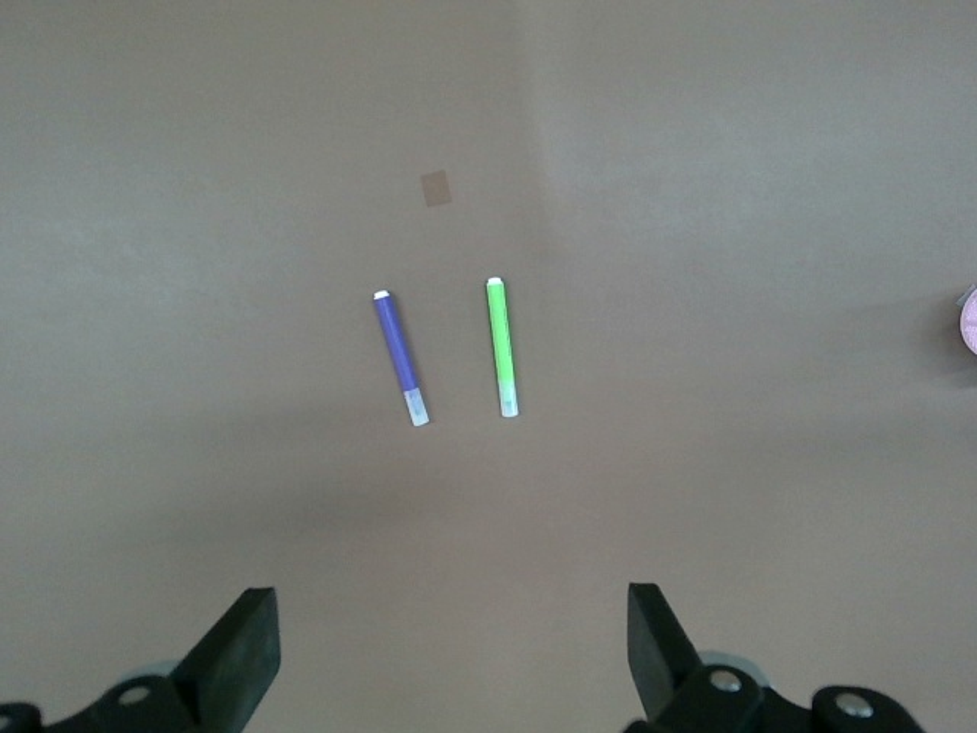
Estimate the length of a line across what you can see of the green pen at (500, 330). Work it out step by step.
Actual span: about 13.4 cm
Opposite edges: (494, 277), (510, 416)
Span in the image = sqrt((510 - 494)^2 + (416 - 277)^2) = 140 px
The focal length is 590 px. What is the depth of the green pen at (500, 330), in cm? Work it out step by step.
Depth = focal length * actual span / span in the image = 590 * 13.4 / 140 = 56.5 cm
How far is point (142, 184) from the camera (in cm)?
54.6
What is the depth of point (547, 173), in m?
0.543
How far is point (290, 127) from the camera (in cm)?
53.8
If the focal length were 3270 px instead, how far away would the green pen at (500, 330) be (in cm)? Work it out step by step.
Depth = focal length * actual span / span in the image = 3270 * 13.4 / 140 = 313.0 cm
